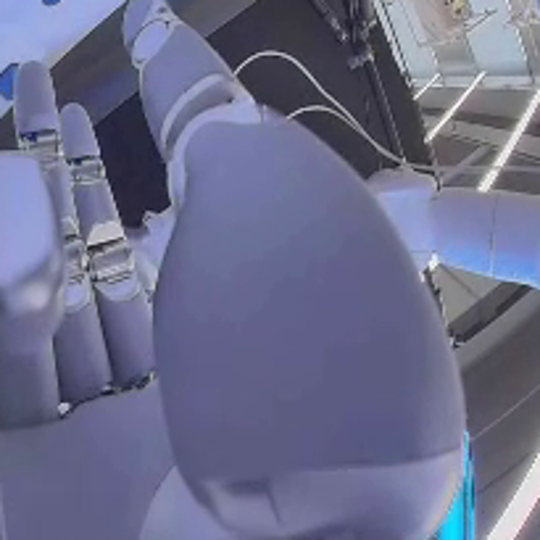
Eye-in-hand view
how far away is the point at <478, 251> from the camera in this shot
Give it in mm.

435

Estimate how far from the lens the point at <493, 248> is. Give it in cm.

41.8

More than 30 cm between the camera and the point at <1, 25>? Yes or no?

no

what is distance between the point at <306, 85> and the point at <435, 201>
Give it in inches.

12.7

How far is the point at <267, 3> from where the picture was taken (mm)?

611

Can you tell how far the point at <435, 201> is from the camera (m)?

0.478

